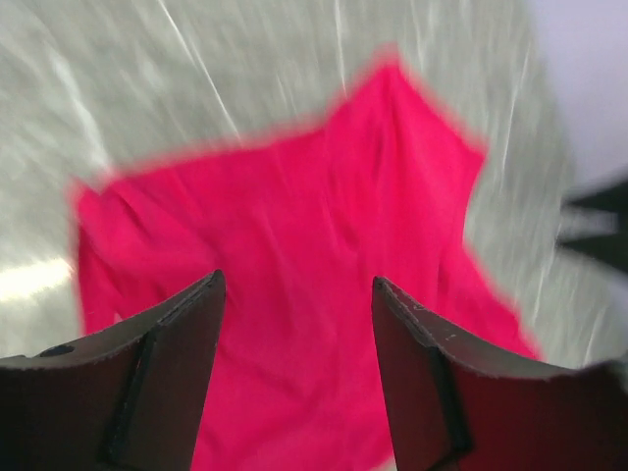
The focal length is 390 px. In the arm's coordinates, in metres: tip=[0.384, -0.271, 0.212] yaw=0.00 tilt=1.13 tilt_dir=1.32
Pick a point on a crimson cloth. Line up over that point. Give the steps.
Crimson cloth: pixel (356, 196)
Spot straight below the gripper: (197, 296)
Offset right in the image ≈ 0.138 m
Offset up in the image ≈ 0.099 m
Image right, in the arm's axes = (cos(yaw), sin(yaw)) = (cos(0.00), sin(0.00)) = (1.000, 0.000)
Image up, in the arm's axes = (-sin(yaw), cos(yaw)) = (0.000, 1.000)
Move = offset right × image right + offset up × image up = 0.138 × (1.000, 0.000) + 0.099 × (0.000, 1.000) = (0.138, 0.099) m
New position = tip + move = (0.384, -0.271) + (0.138, 0.099) = (0.522, -0.172) m
Length of the move = √(0.138² + 0.099²) = 0.170 m
Lined up before the move (within 0.02 m)? 0.170 ≥ 0.02, so no
